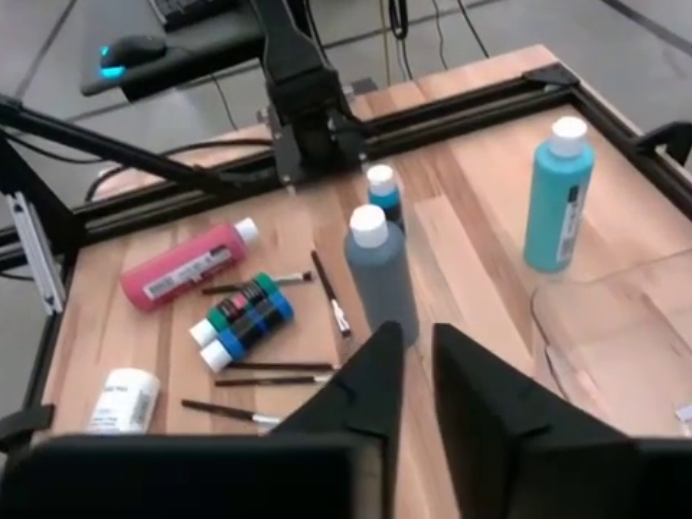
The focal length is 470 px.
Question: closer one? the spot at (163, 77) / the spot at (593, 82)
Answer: The spot at (163, 77)

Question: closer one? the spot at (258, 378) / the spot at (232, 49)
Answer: The spot at (258, 378)

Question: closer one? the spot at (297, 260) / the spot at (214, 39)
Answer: The spot at (297, 260)

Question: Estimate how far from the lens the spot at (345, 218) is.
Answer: 59.8 centimeters

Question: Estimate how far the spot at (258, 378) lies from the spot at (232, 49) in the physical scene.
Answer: 66.3 centimeters

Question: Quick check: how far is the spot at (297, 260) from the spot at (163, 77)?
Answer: 53.5 centimeters

